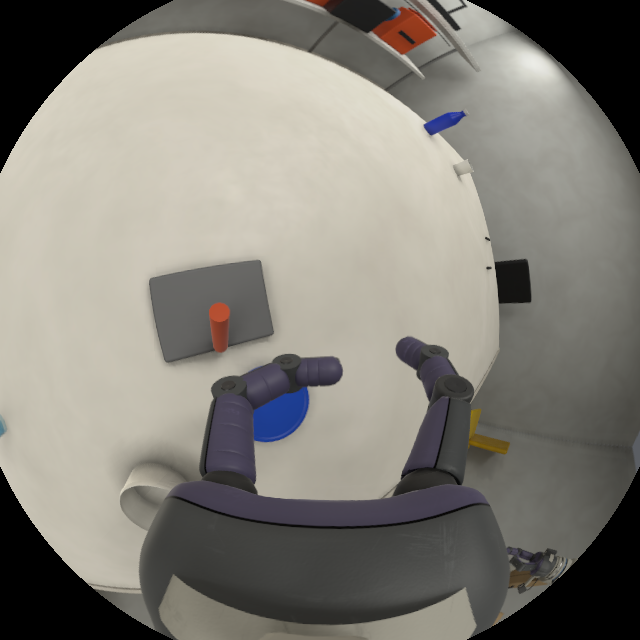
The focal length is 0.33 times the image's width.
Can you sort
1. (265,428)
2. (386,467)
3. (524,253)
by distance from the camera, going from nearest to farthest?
(265,428)
(386,467)
(524,253)

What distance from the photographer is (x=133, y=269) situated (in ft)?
0.520

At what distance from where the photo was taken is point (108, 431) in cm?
13.1

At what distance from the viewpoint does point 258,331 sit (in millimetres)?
230

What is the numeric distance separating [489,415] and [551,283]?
181.5 centimetres

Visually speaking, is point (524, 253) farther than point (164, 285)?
Yes

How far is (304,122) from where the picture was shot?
0.863ft

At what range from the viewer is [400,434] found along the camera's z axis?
0.406m

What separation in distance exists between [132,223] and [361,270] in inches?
12.84

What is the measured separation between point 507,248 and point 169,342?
2663 millimetres

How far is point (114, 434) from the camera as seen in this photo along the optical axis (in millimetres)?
135

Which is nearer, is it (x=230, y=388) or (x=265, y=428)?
(x=230, y=388)

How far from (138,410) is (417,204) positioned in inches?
25.81

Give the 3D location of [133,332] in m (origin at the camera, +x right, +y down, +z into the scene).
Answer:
(-0.195, 0.013, 0.161)

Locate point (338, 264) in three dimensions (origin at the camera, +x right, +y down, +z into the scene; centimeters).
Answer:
(2.7, -8.1, 30.2)

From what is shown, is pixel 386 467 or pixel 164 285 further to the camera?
pixel 386 467

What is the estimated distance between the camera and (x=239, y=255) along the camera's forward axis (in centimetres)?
22.5

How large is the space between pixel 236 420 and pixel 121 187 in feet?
0.942

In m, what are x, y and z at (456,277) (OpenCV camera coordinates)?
(0.425, -0.132, 0.557)

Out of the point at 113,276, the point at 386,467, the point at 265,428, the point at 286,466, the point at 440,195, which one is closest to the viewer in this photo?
the point at 113,276

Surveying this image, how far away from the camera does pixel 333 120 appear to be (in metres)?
0.298

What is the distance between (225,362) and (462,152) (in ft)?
9.863

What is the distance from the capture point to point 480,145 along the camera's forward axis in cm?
131.2
